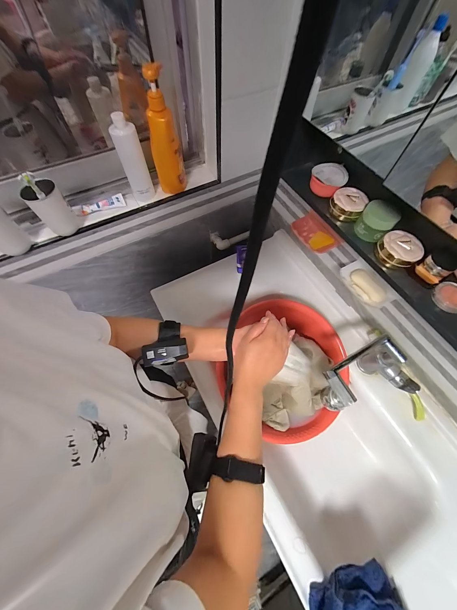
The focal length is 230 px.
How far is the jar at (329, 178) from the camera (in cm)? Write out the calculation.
Edge pixels: (309, 180), (348, 180)
Actual size ≈ 8.8 cm
Apparent size = 348 - 309 = 39 px
Depth = focal length · actual size / apparent size = 230 · 8.8 / 39 = 51.9 cm
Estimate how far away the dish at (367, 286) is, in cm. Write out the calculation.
Edge pixels: (346, 265), (386, 304)
Actual size ≈ 14.1 cm
Apparent size = √((386 - 346)² + (304 - 265)²) = 56 px
Depth = focal length · actual size / apparent size = 230 · 14.1 / 56 = 57.9 cm
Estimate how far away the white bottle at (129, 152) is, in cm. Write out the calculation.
Edge pixels: (114, 111), (149, 202)
Actual size ≈ 26.3 cm
Apparent size = √((149 - 114)² + (202 - 111)²) = 97 px
Depth = focal length · actual size / apparent size = 230 · 26.3 / 97 = 62.4 cm
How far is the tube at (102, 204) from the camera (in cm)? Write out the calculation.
Edge pixels: (75, 213), (124, 199)
Actual size ≈ 14.8 cm
Apparent size = √((124 - 75)² + (213 - 199)²) = 51 px
Depth = focal length · actual size / apparent size = 230 · 14.8 / 51 = 66.7 cm
